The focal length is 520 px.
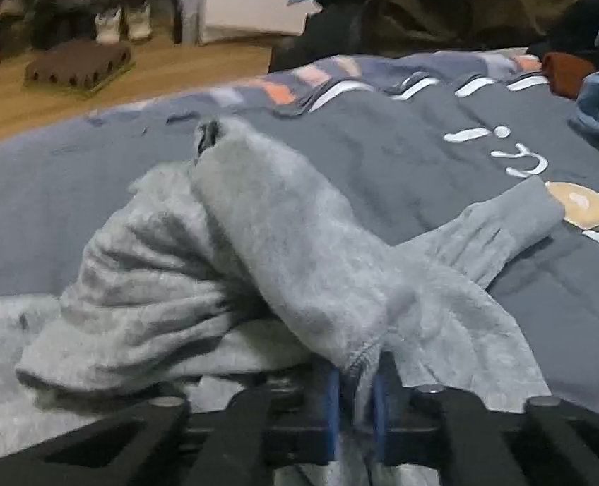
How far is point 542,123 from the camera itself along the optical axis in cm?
46.0

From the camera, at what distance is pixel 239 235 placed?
164mm

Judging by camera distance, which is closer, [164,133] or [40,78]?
[164,133]

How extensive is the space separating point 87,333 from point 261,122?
25.9cm

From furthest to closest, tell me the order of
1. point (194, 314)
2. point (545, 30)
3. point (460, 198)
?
1. point (545, 30)
2. point (460, 198)
3. point (194, 314)

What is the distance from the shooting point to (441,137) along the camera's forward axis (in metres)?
0.41

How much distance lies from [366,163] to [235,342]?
0.22m

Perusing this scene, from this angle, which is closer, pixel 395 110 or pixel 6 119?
pixel 395 110

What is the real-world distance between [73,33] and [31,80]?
300 mm

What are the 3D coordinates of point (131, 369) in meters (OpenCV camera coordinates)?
(-0.058, 0.043, 0.171)

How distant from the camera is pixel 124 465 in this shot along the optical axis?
6.7cm

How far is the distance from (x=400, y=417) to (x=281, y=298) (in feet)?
0.22

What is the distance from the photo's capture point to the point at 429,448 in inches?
3.36

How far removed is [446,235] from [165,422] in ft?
0.74

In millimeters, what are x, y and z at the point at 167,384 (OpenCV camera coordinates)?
(-48, 51, 180)

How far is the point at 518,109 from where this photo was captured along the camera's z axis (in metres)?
0.47

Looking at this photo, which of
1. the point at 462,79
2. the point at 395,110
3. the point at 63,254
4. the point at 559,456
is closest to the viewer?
the point at 559,456

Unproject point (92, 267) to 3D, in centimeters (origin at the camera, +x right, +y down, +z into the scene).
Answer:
(-7.7, 0.9, 18.5)

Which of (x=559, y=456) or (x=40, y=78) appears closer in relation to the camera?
(x=559, y=456)

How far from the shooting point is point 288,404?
0.10m

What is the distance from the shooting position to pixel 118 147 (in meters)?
0.36

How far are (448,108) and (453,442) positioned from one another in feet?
1.35

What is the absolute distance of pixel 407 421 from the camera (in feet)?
0.29
